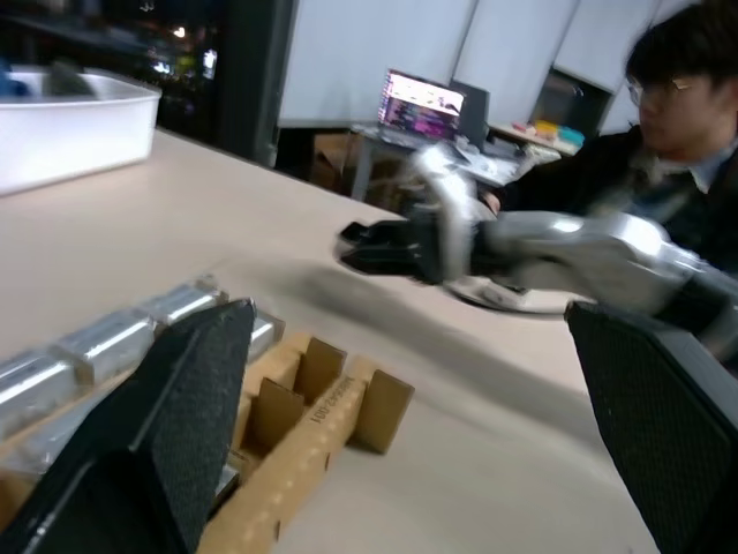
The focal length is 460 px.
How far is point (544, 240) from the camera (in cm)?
33.2
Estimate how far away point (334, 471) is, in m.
0.249
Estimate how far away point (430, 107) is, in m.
1.582
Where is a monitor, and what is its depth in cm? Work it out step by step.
Pixel: (419, 106)
Edge pixels: (382, 96), (459, 116)
Size in the image = sqrt((459 - 382)**2 + (116 - 96)**2) = 80 px
Physical size ~ 28.4 cm
Distance from the camera = focal length * physical size / size in the image = 460 * 28.4 / 80 = 163.3 cm
